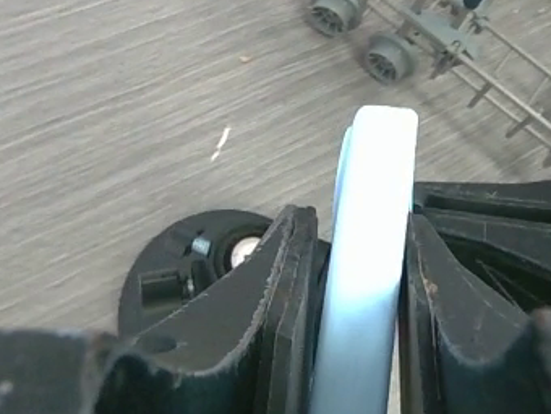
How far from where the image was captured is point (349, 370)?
0.321ft

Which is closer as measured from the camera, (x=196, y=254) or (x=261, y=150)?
(x=196, y=254)

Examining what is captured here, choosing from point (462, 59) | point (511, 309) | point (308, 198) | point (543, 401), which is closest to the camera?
point (543, 401)

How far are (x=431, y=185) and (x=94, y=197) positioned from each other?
227mm

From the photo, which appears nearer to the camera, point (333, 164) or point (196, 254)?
point (196, 254)

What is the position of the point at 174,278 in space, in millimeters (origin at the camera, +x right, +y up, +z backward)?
(-51, -36, -343)

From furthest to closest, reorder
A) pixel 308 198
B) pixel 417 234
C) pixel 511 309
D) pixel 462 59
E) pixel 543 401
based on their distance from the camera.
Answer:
pixel 308 198, pixel 462 59, pixel 417 234, pixel 511 309, pixel 543 401

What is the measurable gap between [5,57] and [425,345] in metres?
0.361

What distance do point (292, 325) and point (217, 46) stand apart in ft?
1.096

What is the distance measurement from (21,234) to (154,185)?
0.238 feet

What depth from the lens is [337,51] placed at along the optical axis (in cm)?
41.1

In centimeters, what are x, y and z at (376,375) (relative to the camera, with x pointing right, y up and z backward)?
(1.5, -2.5, -9.7)

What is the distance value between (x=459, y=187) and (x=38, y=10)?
0.304 metres

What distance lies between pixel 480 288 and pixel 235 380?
0.047 meters

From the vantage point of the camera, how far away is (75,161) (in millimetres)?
376

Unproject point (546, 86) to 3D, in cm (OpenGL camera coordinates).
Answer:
(19.0, 8.3, -42.0)

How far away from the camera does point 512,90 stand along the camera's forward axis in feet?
1.369

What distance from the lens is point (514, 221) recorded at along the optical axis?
17.7 centimetres

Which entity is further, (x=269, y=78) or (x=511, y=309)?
(x=269, y=78)

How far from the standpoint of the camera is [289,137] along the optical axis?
39.3 centimetres

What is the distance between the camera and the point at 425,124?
405mm

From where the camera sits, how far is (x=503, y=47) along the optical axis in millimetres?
426

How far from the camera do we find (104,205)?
14.64 inches
